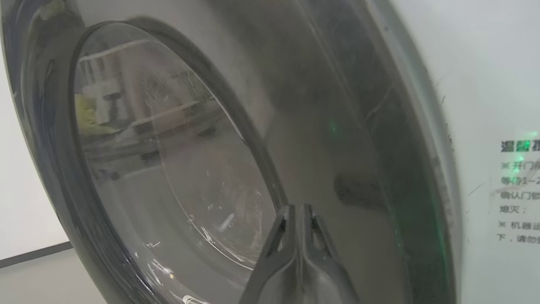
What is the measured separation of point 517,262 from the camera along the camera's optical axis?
0.121 metres

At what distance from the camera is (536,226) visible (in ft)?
0.372

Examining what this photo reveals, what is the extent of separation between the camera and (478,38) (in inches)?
4.49

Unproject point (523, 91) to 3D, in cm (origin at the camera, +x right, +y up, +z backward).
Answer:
(10.1, 2.5, -10.8)

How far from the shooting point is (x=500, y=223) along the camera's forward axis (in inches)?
4.80

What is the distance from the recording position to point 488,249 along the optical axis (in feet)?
0.416

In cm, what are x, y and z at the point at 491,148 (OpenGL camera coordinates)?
(9.8, 0.2, -11.9)

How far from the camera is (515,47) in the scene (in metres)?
0.107

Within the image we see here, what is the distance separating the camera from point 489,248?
0.415 feet

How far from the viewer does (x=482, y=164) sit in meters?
0.122

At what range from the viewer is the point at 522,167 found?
113 millimetres
